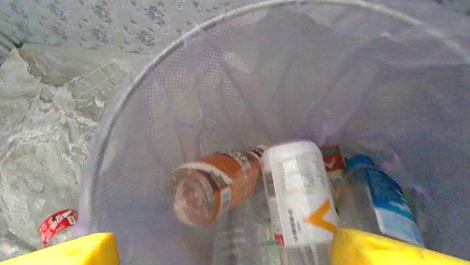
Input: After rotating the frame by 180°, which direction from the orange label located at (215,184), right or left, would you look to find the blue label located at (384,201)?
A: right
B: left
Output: B
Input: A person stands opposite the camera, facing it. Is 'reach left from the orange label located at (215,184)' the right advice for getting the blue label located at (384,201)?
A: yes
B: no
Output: A
